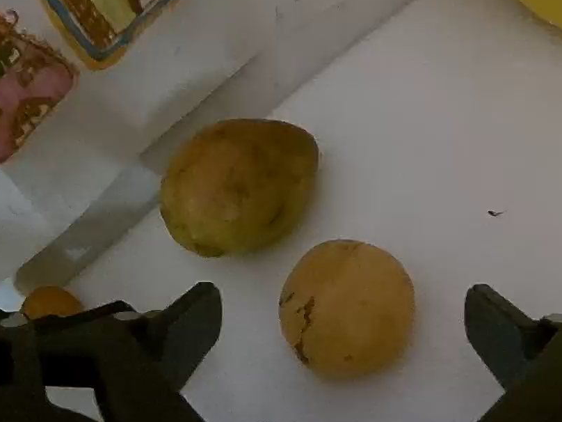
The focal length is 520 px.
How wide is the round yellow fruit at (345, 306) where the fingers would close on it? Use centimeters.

Approximately 4.3 centimeters.

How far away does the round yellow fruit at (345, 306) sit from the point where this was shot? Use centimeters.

15.6 centimeters.

